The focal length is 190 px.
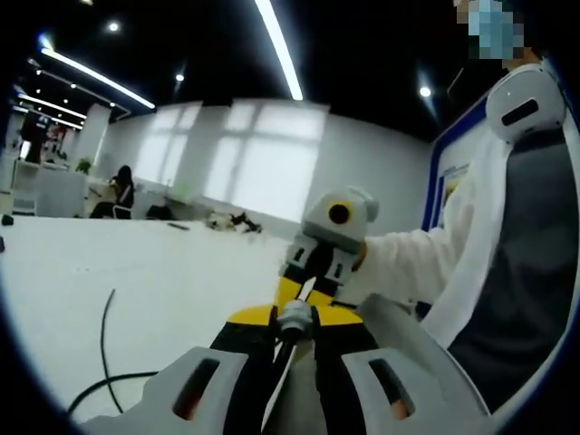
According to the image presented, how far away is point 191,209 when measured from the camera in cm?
228.2

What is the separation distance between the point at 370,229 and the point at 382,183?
653 mm

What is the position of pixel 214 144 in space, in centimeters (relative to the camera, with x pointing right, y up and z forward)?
(-126.0, 120.0, 273.4)

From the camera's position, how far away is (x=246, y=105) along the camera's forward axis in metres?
2.676

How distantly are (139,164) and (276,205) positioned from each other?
3.210m

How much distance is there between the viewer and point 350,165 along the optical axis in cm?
243.9

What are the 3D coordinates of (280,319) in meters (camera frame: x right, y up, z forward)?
(-0.007, -0.056, 0.098)

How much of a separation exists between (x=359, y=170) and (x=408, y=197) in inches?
31.26

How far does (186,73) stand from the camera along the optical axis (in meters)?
2.346

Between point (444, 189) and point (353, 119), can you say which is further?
point (353, 119)

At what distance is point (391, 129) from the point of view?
235.1 cm

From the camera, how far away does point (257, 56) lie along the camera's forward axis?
1.939 meters

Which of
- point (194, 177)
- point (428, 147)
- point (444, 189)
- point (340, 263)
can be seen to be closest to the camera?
point (340, 263)

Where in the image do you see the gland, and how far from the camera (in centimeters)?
(294, 319), 9.6 centimeters

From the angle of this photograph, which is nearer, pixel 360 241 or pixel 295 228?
pixel 360 241

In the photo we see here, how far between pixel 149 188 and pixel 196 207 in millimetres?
1662

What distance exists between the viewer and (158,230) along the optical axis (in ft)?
3.183

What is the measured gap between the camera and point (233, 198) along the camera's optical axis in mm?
2664
